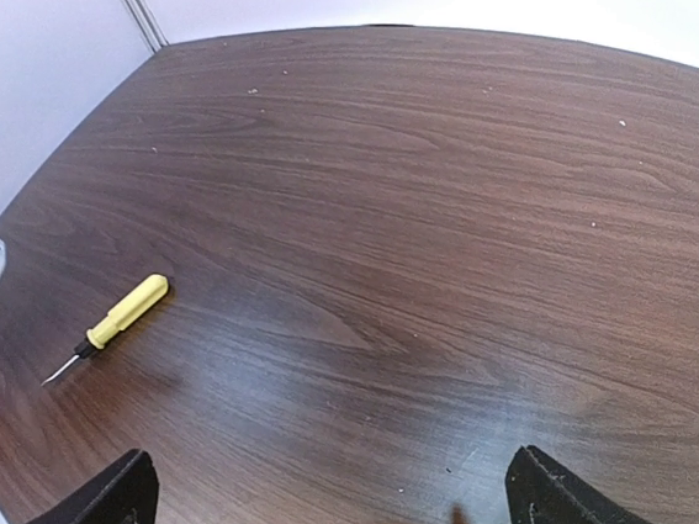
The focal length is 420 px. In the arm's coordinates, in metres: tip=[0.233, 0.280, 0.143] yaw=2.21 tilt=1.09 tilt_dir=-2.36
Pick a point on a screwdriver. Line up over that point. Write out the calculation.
Screwdriver: pixel (152, 290)
Going straight down, the gripper lands at: (403, 506)
Error right in the picture ≈ -0.179 m
Error up in the picture ≈ 0.161 m
Picture right, in the arm's axes = (cos(yaw), sin(yaw)) = (cos(2.21), sin(2.21)) = (-0.597, 0.803)
Picture up, in the arm's axes = (-sin(yaw), cos(yaw)) = (-0.803, -0.597)
Move = error right × picture right + error up × picture up = -0.179 × (-0.597, 0.803) + 0.161 × (-0.803, -0.597) = (-0.022, -0.240) m
Goal = tip + move = (0.233, 0.280) + (-0.022, -0.240) = (0.211, 0.040) m
Length of the move = √((-0.022)² + (-0.240)²) = 0.241 m
Lined up to begin with (within 0.02 m)? 0.241 ≥ 0.02, so no
